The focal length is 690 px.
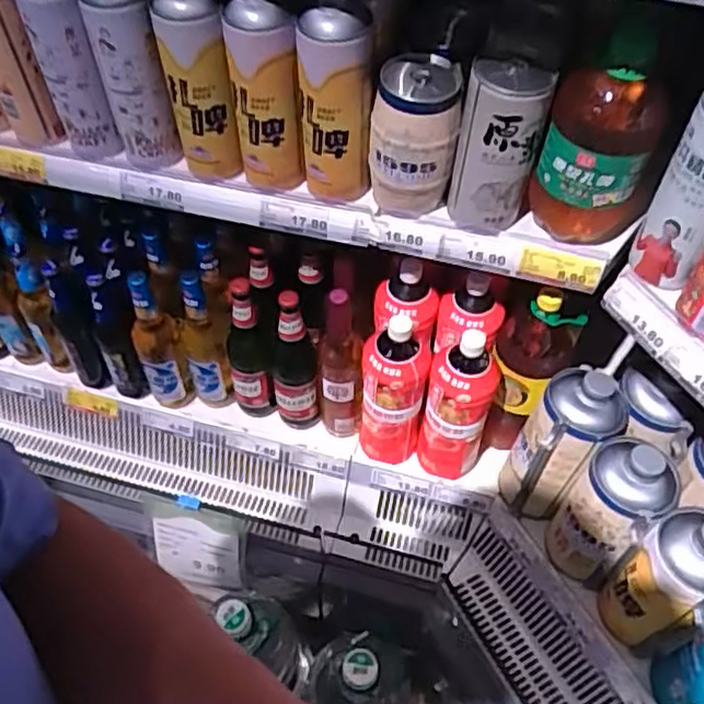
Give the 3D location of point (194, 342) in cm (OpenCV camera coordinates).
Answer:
(-24.4, -1.5, 106.3)

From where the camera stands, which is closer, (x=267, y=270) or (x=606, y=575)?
(x=606, y=575)

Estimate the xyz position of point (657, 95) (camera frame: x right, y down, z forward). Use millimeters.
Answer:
(288, -241, 646)

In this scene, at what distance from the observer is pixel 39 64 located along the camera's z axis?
825mm

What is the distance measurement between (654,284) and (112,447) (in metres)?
0.89

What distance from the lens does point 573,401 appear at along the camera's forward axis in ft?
2.88

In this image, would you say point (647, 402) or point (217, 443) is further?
point (217, 443)

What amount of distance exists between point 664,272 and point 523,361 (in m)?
0.23

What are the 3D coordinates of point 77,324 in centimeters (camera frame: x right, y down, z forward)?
(-42.3, -4.2, 105.5)

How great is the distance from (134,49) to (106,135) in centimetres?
13.6

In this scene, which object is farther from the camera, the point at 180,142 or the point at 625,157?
the point at 180,142

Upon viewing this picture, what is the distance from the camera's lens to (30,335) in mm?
1122

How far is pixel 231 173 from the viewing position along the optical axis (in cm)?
86.1

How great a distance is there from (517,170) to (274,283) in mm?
438

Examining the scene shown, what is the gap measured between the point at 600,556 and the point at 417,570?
275 mm

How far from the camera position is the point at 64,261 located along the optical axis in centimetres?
106.3

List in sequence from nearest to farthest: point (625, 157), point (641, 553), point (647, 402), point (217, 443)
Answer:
point (625, 157) < point (641, 553) < point (647, 402) < point (217, 443)

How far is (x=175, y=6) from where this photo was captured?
747mm

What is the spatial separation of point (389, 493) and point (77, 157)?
2.187 feet

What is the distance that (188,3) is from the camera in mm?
736

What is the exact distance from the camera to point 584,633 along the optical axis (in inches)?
36.84

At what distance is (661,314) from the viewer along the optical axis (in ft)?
2.42

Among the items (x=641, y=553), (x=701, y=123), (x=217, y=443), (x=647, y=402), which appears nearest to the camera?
(x=701, y=123)
